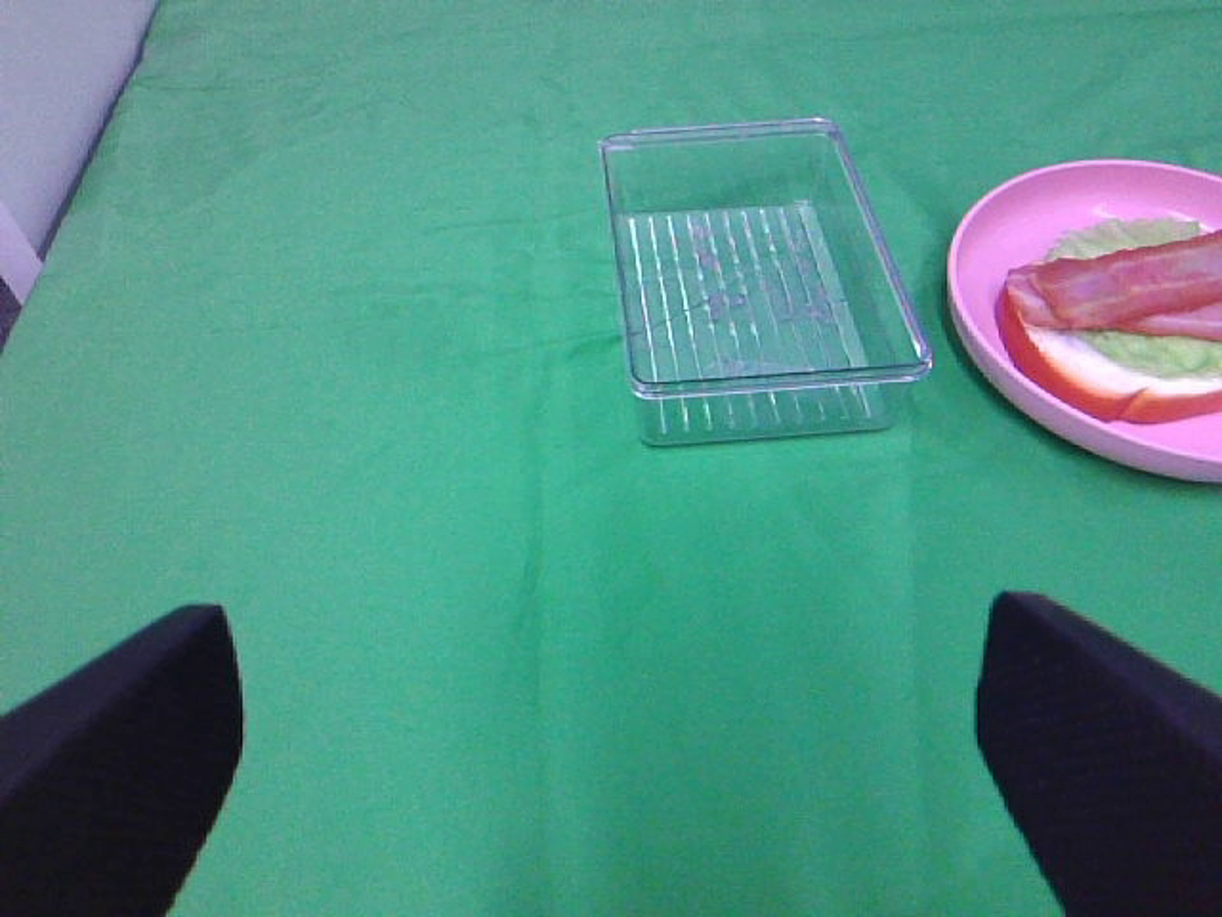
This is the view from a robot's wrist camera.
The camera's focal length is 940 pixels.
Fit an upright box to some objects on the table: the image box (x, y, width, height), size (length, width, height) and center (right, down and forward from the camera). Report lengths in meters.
1. clear plastic container: [600, 118, 332, 327]; [0.191, 0.132, 0.048]; [0.069, -0.095, 0.482] m

